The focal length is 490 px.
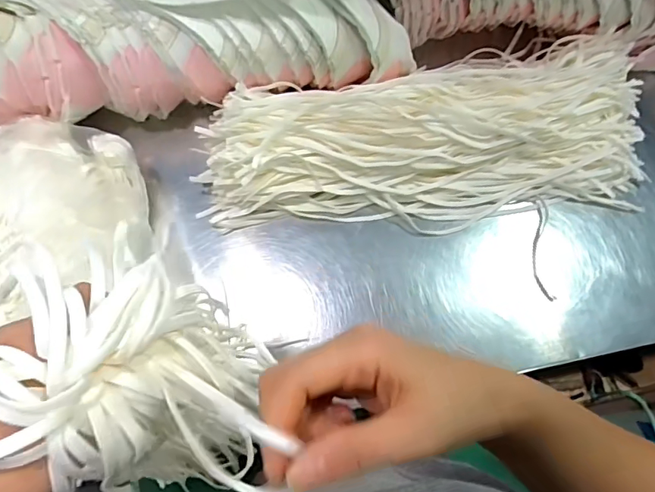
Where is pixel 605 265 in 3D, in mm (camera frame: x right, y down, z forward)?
(306, 22, 535)

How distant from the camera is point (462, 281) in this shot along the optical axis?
0.543 metres

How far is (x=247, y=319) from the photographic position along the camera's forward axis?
0.542m

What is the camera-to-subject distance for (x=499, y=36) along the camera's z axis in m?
0.640

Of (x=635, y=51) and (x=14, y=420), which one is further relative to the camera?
(x=635, y=51)

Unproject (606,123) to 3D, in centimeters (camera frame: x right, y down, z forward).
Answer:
(31.7, -13.9, 55.3)

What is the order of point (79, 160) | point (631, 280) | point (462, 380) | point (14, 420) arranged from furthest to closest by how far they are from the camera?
point (631, 280) → point (79, 160) → point (462, 380) → point (14, 420)

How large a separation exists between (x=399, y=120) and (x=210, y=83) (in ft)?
0.667

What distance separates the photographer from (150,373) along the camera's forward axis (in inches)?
9.19

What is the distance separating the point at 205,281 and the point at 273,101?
0.210 meters

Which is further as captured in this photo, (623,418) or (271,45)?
(623,418)

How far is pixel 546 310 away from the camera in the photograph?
0.534m

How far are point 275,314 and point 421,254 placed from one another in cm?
17.6

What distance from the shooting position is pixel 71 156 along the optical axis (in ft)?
1.555

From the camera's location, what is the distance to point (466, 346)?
522mm

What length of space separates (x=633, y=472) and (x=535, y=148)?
0.368 m

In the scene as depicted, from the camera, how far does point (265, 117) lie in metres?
0.516

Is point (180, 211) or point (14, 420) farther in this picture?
point (180, 211)

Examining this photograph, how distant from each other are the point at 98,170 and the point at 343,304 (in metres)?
0.290

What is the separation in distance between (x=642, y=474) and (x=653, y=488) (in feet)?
0.034

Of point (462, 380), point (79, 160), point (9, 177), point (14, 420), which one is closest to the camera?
point (14, 420)

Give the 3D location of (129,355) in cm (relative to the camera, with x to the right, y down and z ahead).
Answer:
(-8.9, 4.9, 22.0)

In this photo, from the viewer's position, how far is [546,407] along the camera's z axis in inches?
10.06
